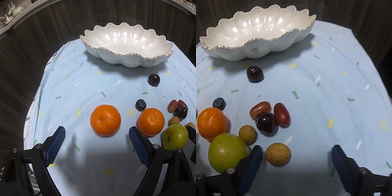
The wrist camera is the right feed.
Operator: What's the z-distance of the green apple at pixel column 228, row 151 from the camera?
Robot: ~10 centimeters.
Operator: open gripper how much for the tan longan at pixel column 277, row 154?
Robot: ~3 centimeters.
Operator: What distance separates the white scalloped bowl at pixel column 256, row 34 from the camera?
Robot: ~26 centimeters.
